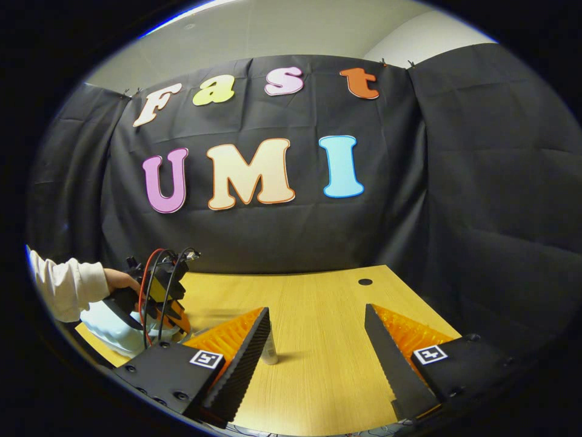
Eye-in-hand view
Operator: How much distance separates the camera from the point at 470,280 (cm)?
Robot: 52.3
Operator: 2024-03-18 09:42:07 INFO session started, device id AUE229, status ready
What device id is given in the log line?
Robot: The device id in the log line is AUE229.
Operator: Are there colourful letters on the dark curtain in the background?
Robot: Yes, there are colourful letters on the curtain.
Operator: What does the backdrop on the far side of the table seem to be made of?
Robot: It seems to be made of black fabric.
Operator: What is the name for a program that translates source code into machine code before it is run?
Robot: A compiler
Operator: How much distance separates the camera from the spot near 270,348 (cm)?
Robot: 31.2
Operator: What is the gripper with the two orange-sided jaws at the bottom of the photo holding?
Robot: It doesn't seem to be holding anything, as its jaws are wide open with nothing between them.
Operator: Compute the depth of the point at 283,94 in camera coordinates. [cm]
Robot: 78.4
